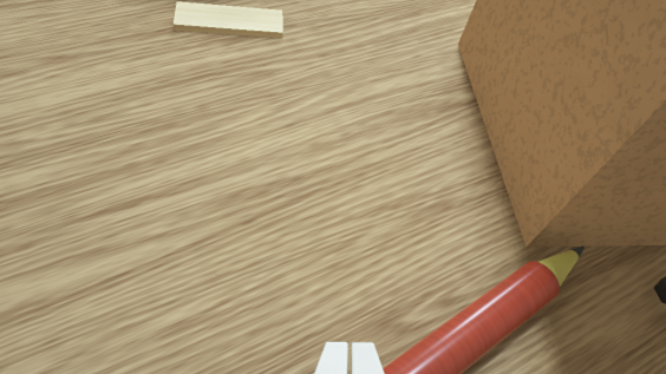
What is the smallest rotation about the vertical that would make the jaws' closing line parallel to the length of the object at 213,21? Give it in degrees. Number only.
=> 6
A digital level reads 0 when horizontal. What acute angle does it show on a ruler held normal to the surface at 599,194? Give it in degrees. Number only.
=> 0
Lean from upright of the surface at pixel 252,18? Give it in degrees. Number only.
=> 90
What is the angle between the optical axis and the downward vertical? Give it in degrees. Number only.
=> 36
